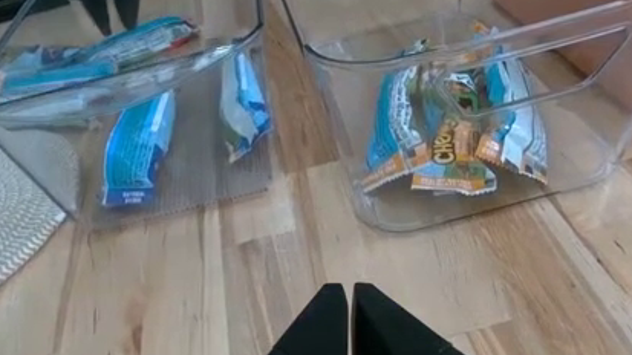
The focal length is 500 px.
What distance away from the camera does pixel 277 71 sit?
41.5cm

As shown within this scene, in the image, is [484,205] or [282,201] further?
[282,201]

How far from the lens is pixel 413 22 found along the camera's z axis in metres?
0.438

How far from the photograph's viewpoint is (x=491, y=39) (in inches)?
7.37

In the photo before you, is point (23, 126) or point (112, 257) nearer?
point (23, 126)

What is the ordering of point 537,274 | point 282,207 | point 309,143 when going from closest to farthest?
point 537,274
point 282,207
point 309,143

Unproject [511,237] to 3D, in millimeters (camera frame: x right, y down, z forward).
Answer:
(96, 30, 247)

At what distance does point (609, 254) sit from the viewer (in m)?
0.231

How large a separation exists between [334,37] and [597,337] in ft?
1.057

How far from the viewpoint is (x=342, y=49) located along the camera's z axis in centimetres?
42.4

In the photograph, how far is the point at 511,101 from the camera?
21.7cm

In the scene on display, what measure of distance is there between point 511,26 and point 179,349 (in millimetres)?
341

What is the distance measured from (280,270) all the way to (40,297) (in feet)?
0.458

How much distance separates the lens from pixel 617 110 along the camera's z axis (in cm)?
23.7

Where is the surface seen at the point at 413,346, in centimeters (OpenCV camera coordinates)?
(1.4, 2.5, 7.2)

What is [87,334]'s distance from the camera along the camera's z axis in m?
0.243

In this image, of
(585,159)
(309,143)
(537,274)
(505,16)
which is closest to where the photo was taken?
(537,274)

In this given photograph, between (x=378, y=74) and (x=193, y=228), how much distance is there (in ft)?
0.506

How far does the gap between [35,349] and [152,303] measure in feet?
0.207

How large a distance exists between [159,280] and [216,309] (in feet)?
0.139

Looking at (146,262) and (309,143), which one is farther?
(309,143)

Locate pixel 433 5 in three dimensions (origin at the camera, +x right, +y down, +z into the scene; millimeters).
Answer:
(103, -151, 456)

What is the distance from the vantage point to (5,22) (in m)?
0.657
